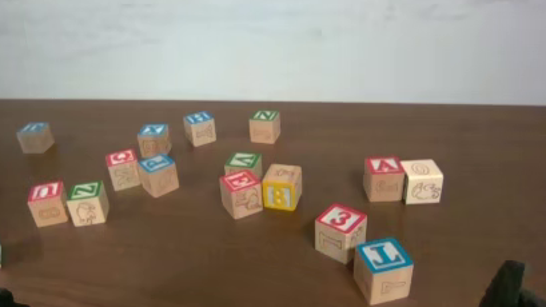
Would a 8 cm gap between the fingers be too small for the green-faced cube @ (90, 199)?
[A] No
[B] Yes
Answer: A
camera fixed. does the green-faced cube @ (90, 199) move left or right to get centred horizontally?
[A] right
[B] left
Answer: A
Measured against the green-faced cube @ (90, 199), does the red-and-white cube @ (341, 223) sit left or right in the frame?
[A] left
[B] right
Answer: B
